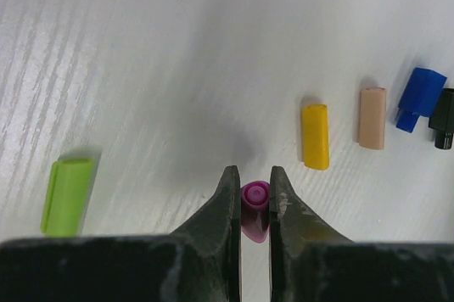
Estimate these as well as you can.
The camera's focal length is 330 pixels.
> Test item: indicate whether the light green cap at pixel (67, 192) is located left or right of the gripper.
Left.
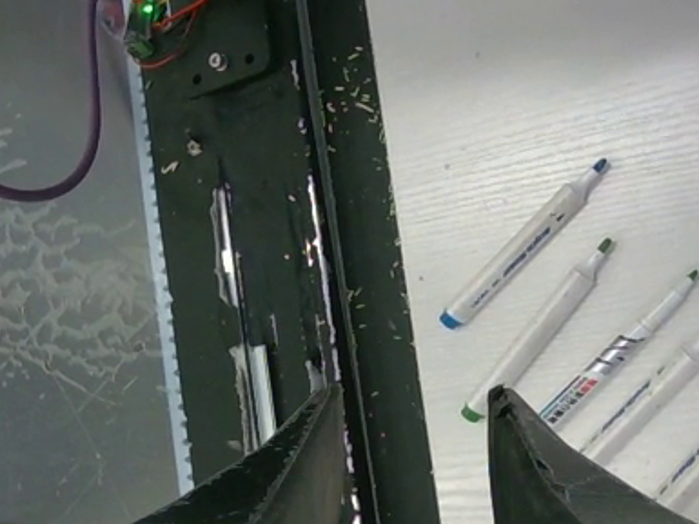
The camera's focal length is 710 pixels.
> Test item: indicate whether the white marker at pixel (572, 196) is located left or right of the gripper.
Right.
